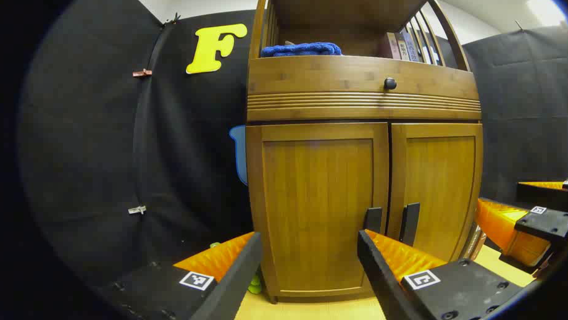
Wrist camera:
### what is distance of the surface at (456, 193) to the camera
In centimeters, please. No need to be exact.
Approximately 33 centimetres

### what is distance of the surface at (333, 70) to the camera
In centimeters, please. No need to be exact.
Approximately 35 centimetres

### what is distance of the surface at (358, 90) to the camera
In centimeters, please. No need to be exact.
Approximately 34 centimetres

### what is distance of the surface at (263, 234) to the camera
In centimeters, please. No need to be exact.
Approximately 40 centimetres

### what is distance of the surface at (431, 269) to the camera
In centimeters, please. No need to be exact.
Approximately 6 centimetres

